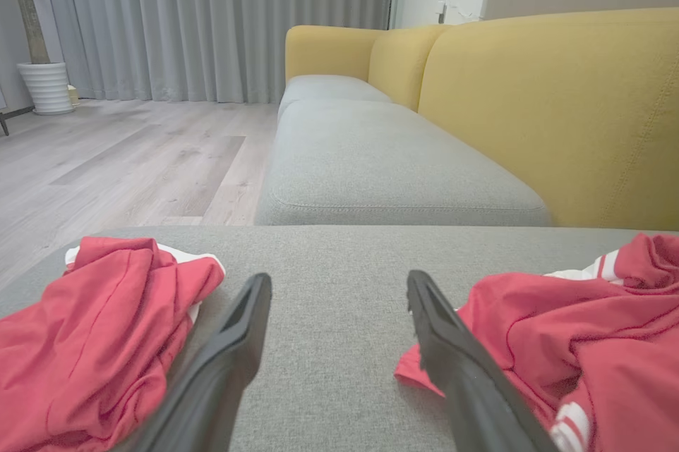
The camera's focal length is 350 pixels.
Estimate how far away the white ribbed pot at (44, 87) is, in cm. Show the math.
Physical size: about 30.4 cm
Opposite edges: (29, 93), (68, 79)
Size in pixels = sqrt((68 - 29)^2 + (93 - 79)^2) = 41 px
Distance = focal length * physical size / size in pixels = 350 * 30.4 / 41 = 259.5 cm
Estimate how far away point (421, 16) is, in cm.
234.3
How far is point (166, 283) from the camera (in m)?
0.246
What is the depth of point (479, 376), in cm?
6.9
